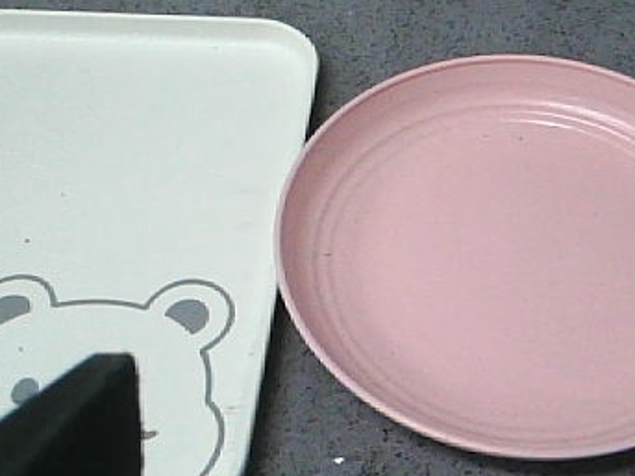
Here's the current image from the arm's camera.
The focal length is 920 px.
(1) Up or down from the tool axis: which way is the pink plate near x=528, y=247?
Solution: down
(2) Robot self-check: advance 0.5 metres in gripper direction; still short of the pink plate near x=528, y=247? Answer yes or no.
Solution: no
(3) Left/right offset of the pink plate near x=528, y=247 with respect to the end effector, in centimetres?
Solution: right 4.4 centimetres
